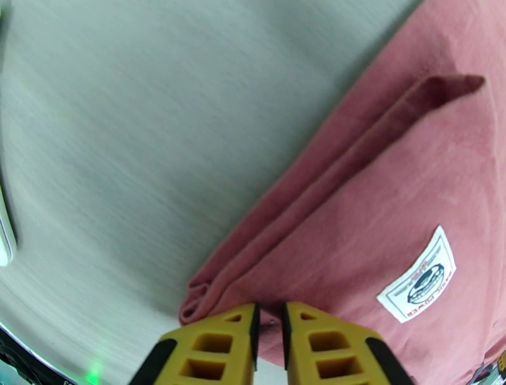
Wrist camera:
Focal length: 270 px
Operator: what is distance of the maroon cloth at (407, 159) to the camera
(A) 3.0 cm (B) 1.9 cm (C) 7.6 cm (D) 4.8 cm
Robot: (C) 7.6 cm
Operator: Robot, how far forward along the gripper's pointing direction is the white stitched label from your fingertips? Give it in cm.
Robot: 0.8 cm
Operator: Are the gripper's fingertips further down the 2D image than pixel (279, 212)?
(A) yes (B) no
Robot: (A) yes
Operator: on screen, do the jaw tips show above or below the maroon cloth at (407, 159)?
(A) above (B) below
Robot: (B) below
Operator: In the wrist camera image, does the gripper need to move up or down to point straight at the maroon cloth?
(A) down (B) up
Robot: (B) up
